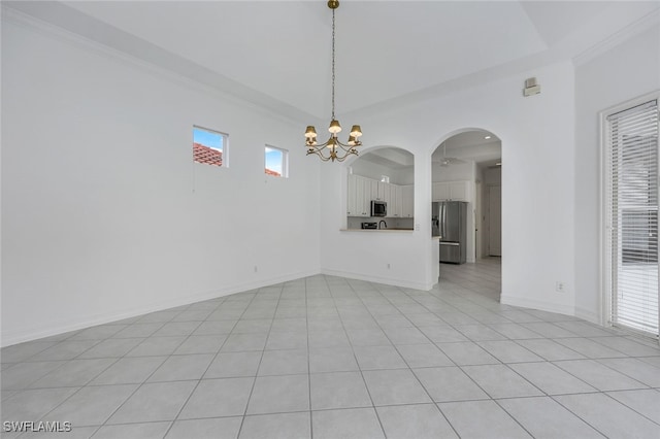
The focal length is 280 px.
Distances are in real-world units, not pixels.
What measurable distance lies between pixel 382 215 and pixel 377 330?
499 cm

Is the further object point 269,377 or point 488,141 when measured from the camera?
point 488,141

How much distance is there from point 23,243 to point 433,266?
556 cm

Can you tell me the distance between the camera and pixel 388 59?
13.6 ft

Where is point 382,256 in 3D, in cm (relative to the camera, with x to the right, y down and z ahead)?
(100, 70, 533)

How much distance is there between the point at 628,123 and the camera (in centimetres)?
298

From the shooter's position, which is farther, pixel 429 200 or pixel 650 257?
pixel 429 200

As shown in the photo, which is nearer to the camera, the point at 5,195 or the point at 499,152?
the point at 5,195

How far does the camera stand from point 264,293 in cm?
466

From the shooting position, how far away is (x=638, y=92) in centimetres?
285

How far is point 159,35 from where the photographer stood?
323 cm

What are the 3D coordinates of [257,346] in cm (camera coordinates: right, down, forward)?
(-70, 123, 267)

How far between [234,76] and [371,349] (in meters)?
4.00

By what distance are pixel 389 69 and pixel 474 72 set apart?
120cm

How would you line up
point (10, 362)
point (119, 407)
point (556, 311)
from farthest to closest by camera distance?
point (556, 311), point (10, 362), point (119, 407)

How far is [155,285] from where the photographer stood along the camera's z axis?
3.75 m

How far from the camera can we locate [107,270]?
335 cm

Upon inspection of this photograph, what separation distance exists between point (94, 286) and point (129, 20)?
303cm

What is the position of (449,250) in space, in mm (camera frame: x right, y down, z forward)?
(3417, 902, 7945)

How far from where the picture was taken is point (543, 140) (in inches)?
146

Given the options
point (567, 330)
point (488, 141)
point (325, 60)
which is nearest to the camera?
point (567, 330)

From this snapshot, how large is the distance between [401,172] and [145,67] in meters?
7.81

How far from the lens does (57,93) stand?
3.03m
